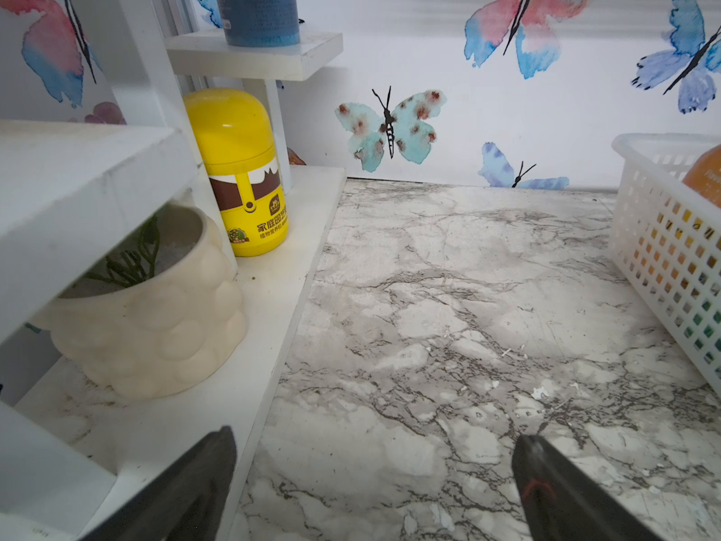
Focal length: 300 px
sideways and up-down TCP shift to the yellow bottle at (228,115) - left 4.2 inches, up 3.4 inches
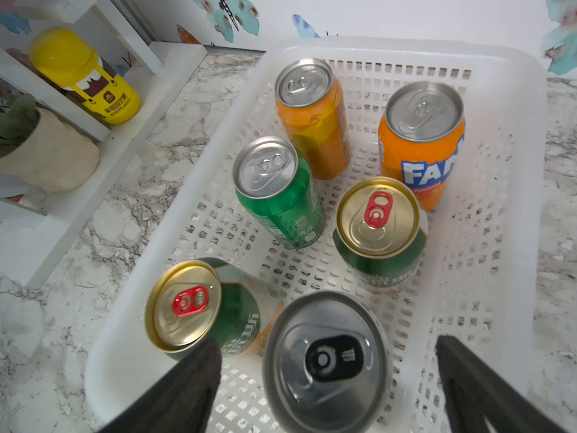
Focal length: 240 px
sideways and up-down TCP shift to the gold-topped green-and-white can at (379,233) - right 1.3 inches, up 0.5 inches
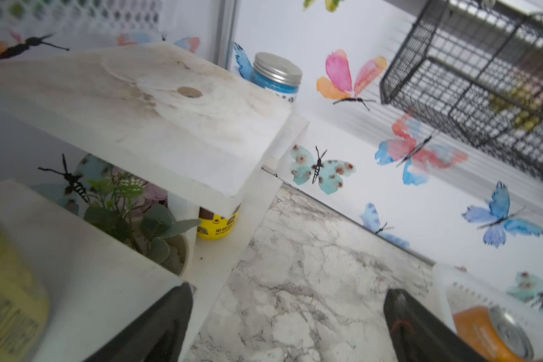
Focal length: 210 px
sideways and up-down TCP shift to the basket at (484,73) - right 11.3 inches, up 3.1 inches
